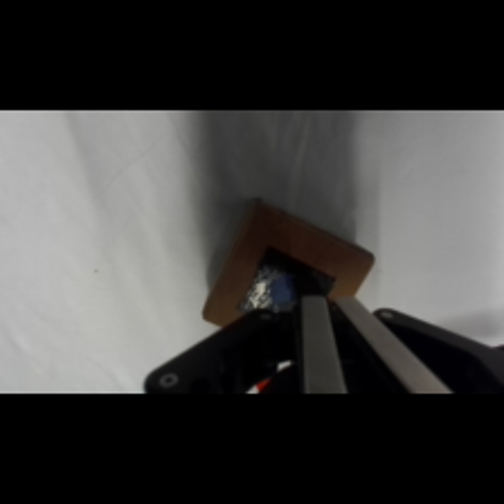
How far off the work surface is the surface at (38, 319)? 0.0 in
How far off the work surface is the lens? 8.2 in
